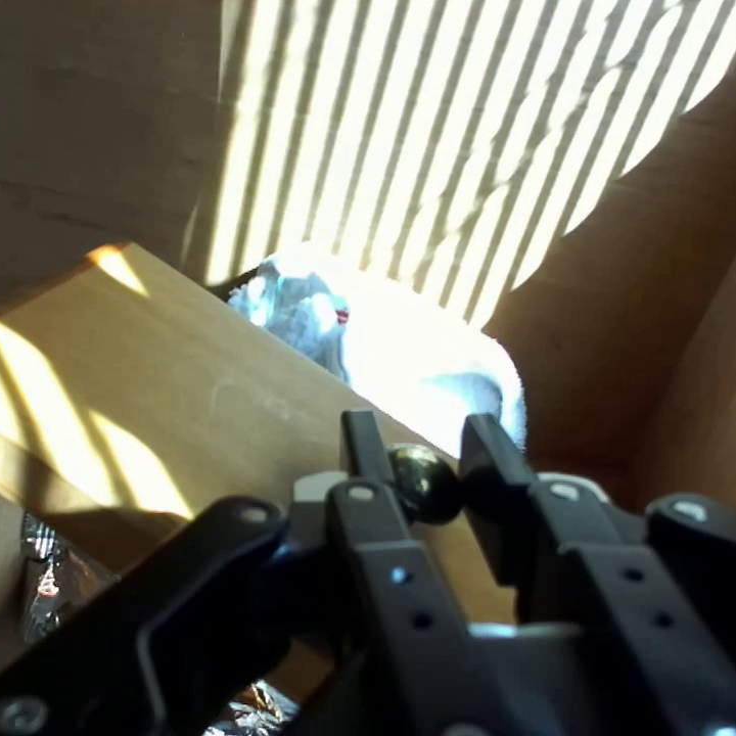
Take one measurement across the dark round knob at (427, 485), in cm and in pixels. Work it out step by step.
Actual span ≈ 1.8 cm
Opposite edges: (418, 444), (436, 523)
Apparent span = √((436 - 418)² + (523 - 444)²) = 81 px
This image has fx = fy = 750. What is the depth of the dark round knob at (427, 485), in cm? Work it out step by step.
Depth = focal length × actual span / apparent span = 750 × 1.8 / 81 = 16.7 cm
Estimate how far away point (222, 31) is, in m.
0.28
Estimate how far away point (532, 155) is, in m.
0.31
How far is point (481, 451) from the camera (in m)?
0.15
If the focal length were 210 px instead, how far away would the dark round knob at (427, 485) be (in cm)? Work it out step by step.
Depth = focal length × actual span / apparent span = 210 × 1.8 / 81 = 4.7 cm
